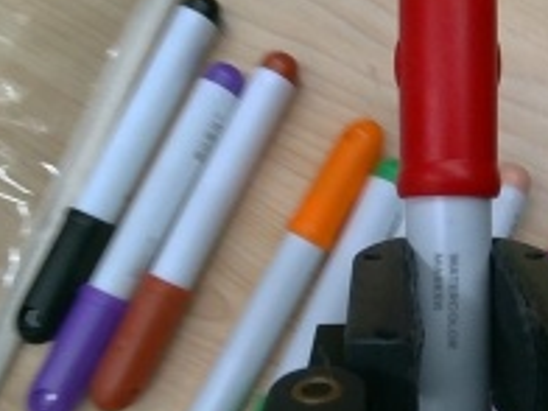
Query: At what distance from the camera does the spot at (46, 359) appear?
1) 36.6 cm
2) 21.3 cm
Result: 2)
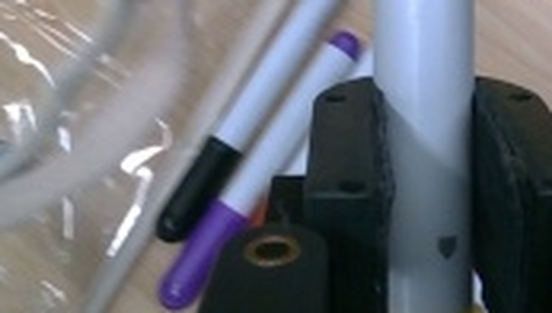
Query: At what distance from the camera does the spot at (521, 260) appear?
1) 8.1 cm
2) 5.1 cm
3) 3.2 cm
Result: 1)
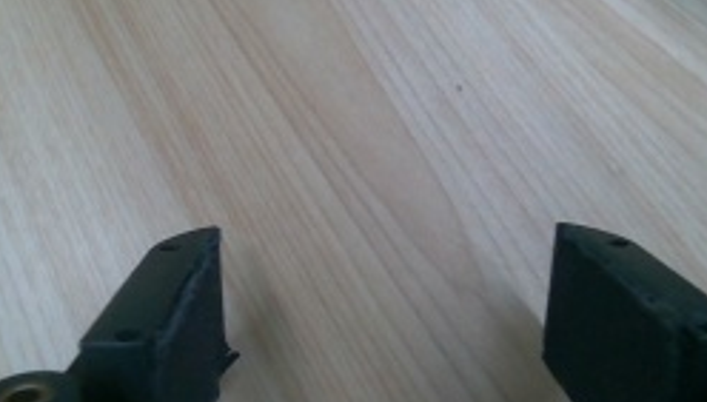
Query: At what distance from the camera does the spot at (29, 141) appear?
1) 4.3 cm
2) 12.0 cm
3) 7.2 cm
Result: 2)
